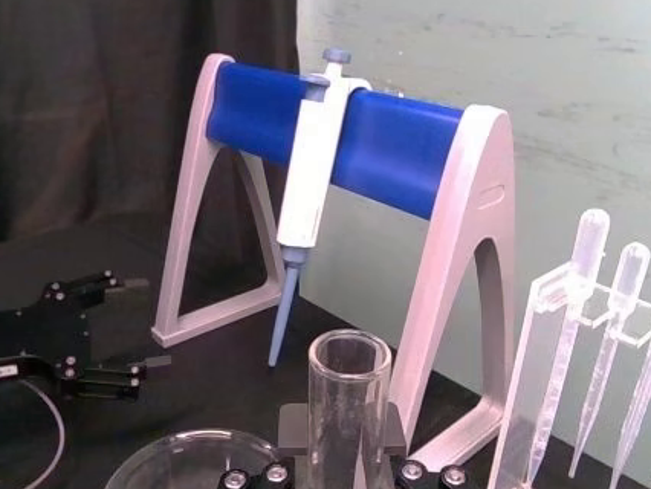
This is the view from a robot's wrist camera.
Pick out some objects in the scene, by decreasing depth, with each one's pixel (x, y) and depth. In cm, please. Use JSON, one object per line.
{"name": "blue and white pipette stand", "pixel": [295, 136], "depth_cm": 41.6}
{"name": "white pipette", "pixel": [323, 109], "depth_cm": 40.3}
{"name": "white pipette", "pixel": [631, 269], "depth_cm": 31.4}

